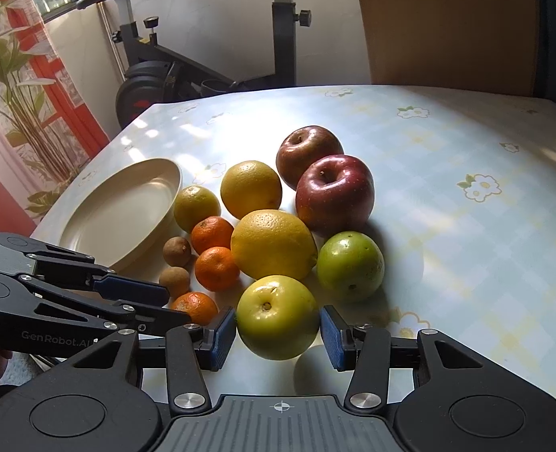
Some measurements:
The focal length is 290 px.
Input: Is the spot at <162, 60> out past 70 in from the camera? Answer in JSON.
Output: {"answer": false}
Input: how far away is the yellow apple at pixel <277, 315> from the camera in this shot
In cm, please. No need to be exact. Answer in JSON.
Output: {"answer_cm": 13}
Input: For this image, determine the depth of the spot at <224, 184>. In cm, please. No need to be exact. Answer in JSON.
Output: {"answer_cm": 26}
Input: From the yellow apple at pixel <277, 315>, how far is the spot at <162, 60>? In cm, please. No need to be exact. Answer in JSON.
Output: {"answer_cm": 108}
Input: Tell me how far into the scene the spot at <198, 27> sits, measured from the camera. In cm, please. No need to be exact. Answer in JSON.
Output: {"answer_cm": 103}
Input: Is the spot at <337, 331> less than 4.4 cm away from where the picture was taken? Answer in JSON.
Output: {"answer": false}
